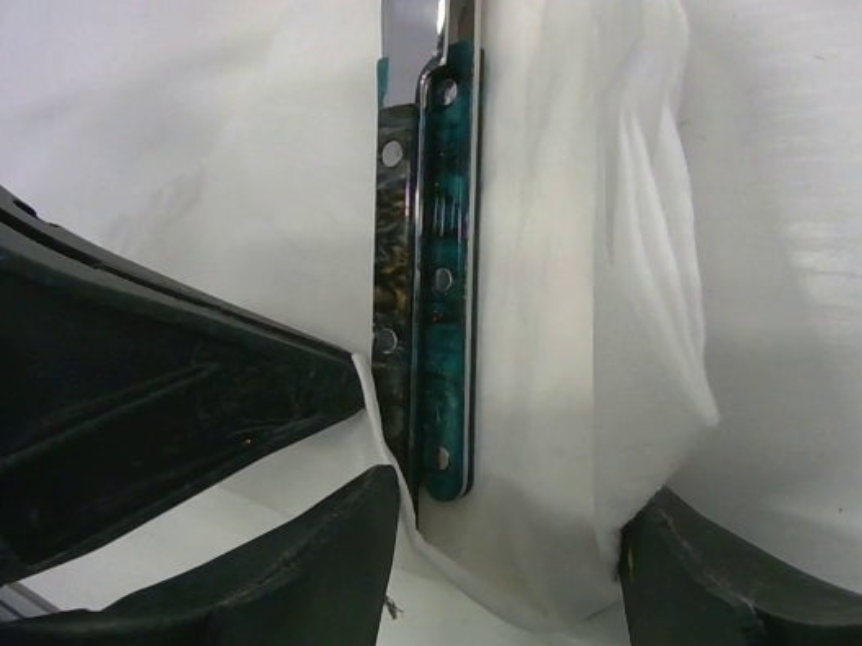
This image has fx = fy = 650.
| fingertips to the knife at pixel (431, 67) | 10.1cm |
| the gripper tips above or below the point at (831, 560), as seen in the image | above |
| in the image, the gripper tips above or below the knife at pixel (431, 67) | below |
